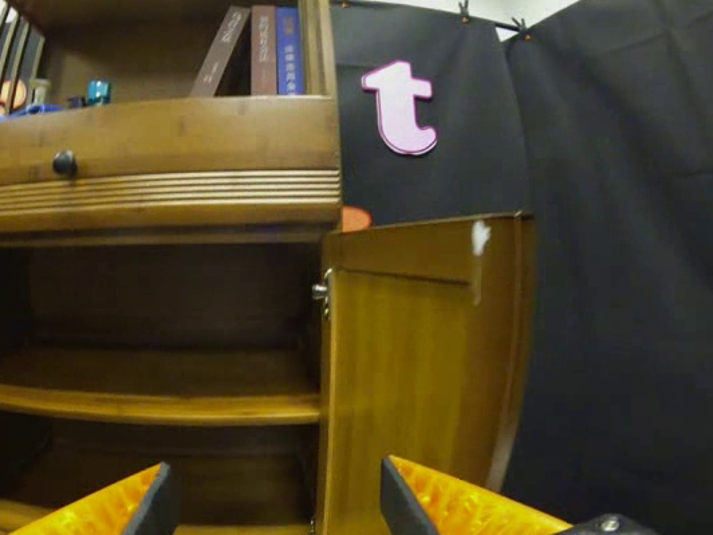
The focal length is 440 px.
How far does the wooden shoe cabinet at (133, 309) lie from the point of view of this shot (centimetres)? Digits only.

77.6

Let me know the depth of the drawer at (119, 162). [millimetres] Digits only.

397

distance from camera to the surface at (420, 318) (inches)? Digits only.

10.3

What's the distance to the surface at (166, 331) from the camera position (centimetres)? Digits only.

80.1

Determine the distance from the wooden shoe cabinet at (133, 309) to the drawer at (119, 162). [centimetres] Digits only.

48.3

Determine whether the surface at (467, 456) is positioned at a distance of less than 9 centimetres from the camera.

No

